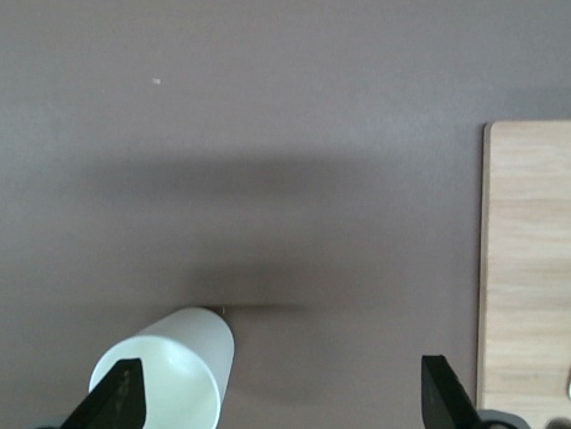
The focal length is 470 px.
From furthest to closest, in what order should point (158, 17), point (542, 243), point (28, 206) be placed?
1. point (28, 206)
2. point (158, 17)
3. point (542, 243)

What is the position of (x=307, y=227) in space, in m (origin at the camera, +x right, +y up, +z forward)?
(0.016, -0.009, 0.333)

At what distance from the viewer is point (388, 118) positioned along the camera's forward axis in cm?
31.7

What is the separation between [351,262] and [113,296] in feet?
0.58

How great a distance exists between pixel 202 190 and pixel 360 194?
0.11m

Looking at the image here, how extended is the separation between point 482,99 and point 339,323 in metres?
0.18

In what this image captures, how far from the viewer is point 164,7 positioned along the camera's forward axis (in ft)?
1.07

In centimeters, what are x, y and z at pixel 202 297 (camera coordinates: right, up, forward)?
(-6.0, -6.0, 34.9)

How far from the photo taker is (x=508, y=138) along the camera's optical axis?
0.971 ft

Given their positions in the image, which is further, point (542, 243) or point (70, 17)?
point (70, 17)

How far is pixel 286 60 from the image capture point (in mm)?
321

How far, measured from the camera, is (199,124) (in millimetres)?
334

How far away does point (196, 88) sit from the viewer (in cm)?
33.1

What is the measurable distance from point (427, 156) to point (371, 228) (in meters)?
0.06

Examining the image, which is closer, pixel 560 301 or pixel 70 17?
pixel 560 301

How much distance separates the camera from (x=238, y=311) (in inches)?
13.66

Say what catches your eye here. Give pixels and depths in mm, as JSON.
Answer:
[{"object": "wooden cutting board", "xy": [542, 263], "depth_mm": 303}]

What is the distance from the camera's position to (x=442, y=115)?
312mm
